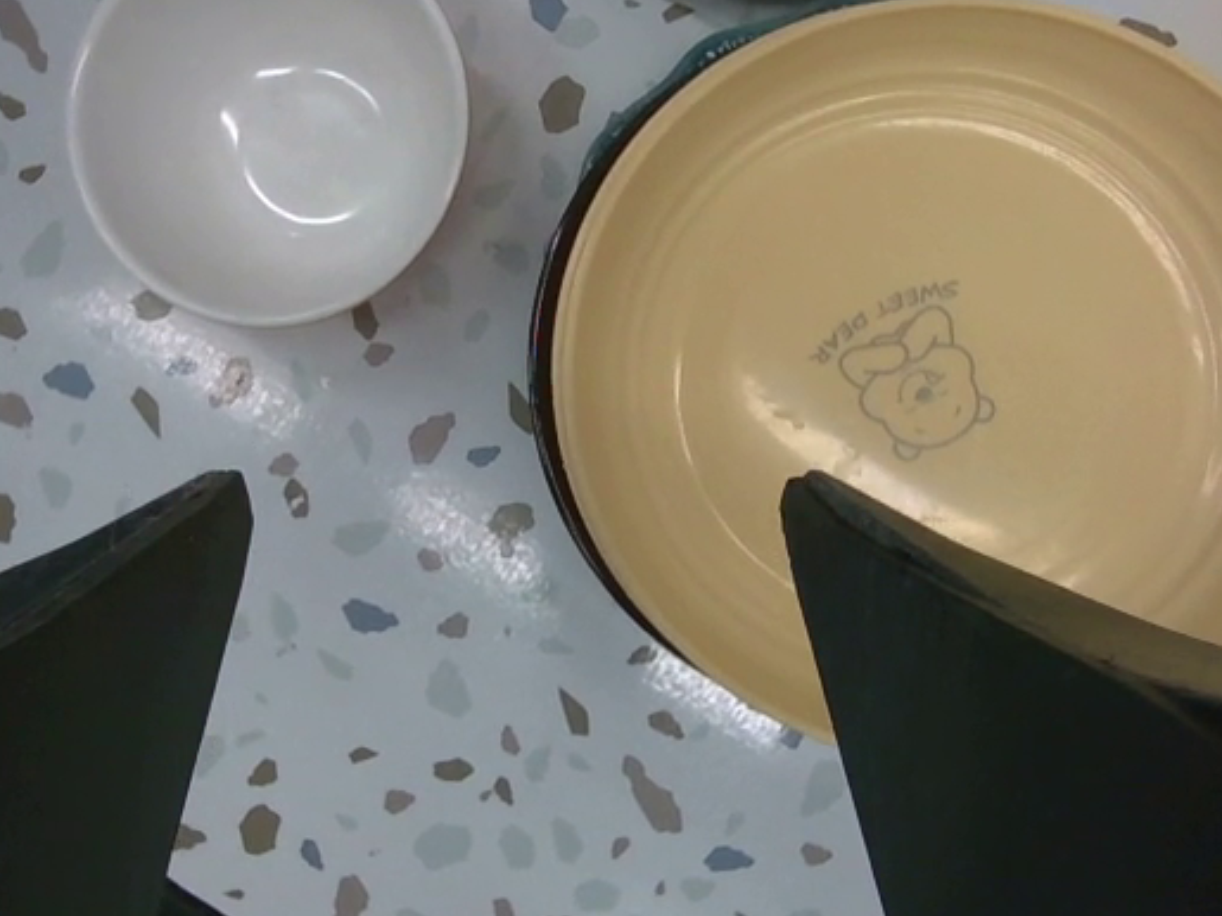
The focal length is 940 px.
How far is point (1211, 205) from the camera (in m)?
0.243
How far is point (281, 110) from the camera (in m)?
0.317
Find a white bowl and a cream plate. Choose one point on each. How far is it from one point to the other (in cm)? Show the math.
White bowl: at (271, 98), depth: about 31.7 cm
Cream plate: at (924, 252), depth: about 25.9 cm
Gap in the image plane: about 20.6 cm
Depth gap = 31.7 - 25.9 = 5.8 cm
Distance = sqrt(gap in the image plane^2 + depth gap^2) = sqrt(20.6^2 + 5.8^2) = 21.4 cm
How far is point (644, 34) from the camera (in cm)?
30.6
